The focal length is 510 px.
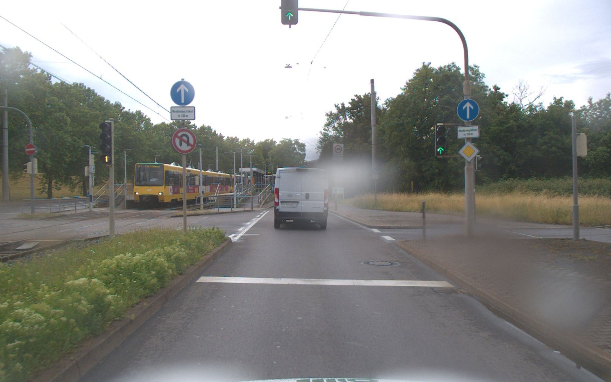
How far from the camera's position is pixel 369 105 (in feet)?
212

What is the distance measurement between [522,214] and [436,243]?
12.9 meters

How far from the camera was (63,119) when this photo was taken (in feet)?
205

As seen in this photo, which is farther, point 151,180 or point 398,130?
point 398,130

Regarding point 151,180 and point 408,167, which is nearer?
point 151,180

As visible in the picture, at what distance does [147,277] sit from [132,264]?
25 centimetres

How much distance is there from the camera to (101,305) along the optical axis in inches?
195

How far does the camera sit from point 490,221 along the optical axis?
74.0 feet

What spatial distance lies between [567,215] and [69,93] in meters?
70.7

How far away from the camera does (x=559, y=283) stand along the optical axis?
7816 mm

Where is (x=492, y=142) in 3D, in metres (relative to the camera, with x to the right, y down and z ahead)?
(16.12, -3.83, 45.58)

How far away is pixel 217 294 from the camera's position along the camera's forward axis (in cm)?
697

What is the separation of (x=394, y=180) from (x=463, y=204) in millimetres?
22252

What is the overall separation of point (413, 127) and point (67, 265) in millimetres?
43264

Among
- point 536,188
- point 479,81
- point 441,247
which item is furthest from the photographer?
point 479,81

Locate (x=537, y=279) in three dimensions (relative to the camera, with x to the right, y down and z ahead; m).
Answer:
(3.55, 1.37, 8.06)

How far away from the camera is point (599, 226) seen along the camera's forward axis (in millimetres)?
20303

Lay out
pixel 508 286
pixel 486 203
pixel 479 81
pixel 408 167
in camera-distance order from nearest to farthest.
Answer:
pixel 508 286 < pixel 486 203 < pixel 408 167 < pixel 479 81

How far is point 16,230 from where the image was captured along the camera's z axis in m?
17.7

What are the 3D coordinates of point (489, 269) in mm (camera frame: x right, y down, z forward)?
(3143, 1367, 8994)

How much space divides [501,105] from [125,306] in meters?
48.9

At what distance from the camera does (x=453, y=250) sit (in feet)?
38.4
